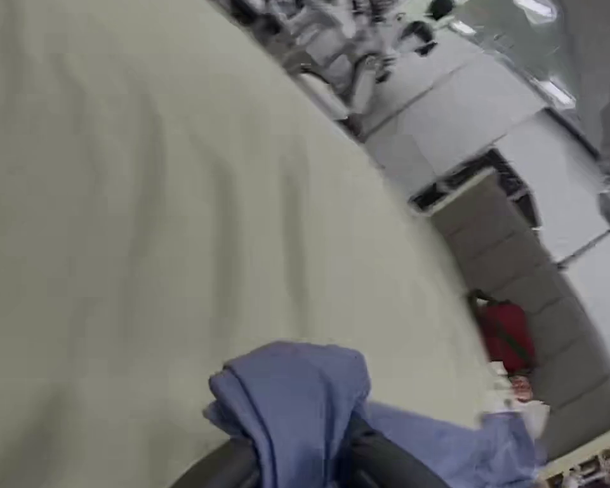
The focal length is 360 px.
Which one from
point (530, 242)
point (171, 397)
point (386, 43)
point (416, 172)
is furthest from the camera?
point (416, 172)

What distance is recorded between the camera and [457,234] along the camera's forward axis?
139.4 cm

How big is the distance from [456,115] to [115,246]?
3.447 m

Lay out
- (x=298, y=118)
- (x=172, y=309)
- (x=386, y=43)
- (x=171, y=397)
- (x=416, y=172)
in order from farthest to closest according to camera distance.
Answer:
(x=416, y=172) > (x=386, y=43) > (x=298, y=118) > (x=172, y=309) > (x=171, y=397)

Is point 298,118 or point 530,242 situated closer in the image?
point 298,118

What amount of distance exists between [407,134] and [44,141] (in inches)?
138.64

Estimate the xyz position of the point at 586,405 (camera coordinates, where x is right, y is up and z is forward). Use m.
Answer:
(0.856, -0.484, 0.800)

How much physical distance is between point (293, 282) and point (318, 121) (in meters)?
0.670

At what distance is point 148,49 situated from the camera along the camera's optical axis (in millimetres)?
355

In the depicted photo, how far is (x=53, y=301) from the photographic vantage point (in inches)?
5.47

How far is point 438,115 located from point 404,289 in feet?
10.151

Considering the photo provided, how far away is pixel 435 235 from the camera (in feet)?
4.787

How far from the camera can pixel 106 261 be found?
0.578 ft

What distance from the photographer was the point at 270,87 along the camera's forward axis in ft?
2.298

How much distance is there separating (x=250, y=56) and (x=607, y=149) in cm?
161.9

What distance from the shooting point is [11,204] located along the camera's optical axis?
0.466ft

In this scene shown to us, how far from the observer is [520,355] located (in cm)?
92.4

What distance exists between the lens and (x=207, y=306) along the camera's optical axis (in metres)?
0.220

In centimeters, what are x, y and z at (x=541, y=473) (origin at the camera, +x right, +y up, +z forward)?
(72.3, -69.5, 79.5)

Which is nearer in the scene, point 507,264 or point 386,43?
point 507,264

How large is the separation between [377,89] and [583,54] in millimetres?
6073

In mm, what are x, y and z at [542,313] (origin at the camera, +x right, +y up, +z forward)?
(796, -228, 1026)

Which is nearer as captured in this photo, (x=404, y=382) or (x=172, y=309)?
(x=172, y=309)
